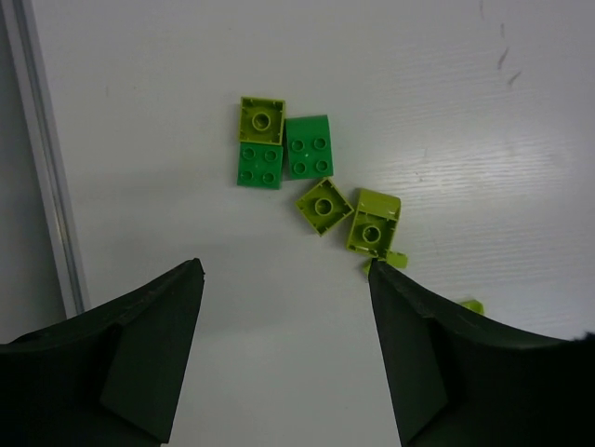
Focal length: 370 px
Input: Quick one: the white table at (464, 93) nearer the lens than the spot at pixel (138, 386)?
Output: no
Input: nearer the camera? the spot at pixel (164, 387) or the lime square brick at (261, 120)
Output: The spot at pixel (164, 387) sits closer.
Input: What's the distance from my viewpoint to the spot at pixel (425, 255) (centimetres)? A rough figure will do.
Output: The depth is 29 centimetres.
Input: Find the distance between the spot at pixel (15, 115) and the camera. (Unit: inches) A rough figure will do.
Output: I'd say 11 inches.
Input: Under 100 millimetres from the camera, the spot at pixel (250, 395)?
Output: no
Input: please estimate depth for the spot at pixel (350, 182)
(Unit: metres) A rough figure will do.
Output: 0.28 metres.
